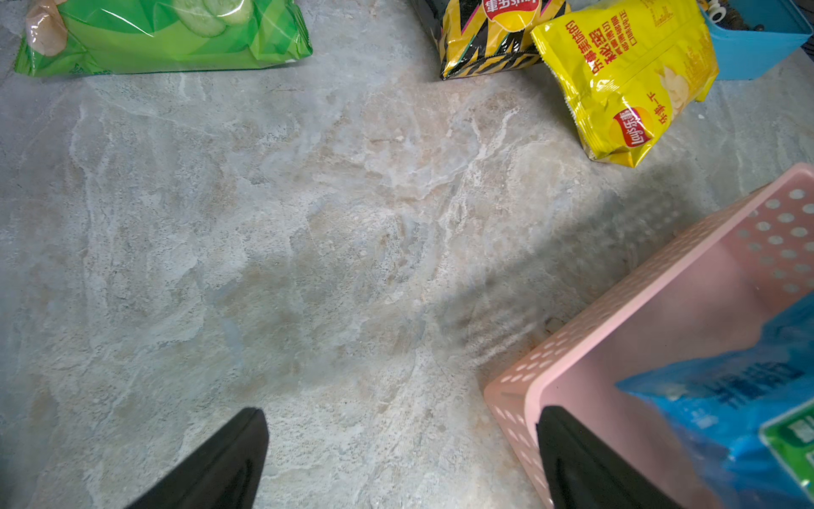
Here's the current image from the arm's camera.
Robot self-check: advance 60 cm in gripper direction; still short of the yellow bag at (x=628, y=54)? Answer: No
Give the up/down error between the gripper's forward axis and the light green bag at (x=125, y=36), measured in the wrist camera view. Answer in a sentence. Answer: Moving 13 cm up aligns it.
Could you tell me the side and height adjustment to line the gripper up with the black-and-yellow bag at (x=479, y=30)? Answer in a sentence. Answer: Shift it 8 cm right and 15 cm up.
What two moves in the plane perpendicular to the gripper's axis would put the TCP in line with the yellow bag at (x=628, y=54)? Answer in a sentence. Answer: Go 22 cm right and 13 cm up.
